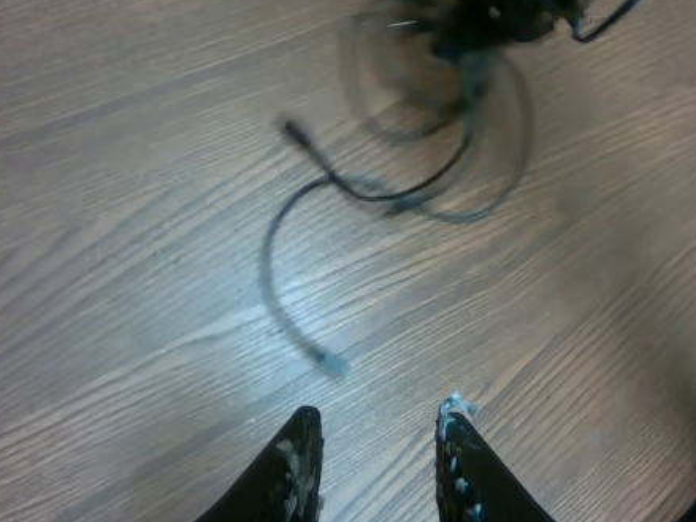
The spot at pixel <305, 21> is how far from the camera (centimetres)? Its depth is about 51.6 centimetres.
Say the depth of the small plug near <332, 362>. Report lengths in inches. 17.2 inches, roughly.
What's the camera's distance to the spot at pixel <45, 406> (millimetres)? Maybe 392 millimetres.
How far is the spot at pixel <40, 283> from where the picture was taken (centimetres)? The depth is 41.3 centimetres.
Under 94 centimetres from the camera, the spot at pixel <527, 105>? yes
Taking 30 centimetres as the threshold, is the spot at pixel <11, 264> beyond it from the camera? yes
